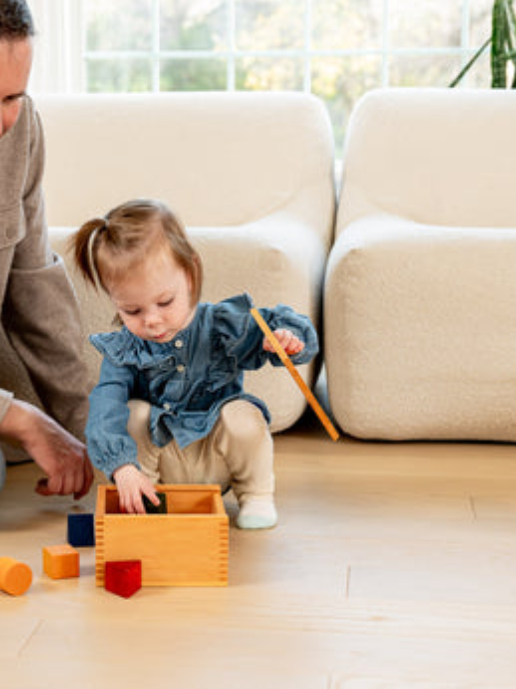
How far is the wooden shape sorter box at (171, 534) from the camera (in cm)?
143.0
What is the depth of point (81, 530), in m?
1.557
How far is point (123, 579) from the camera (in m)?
1.389
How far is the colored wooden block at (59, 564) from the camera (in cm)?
144.7
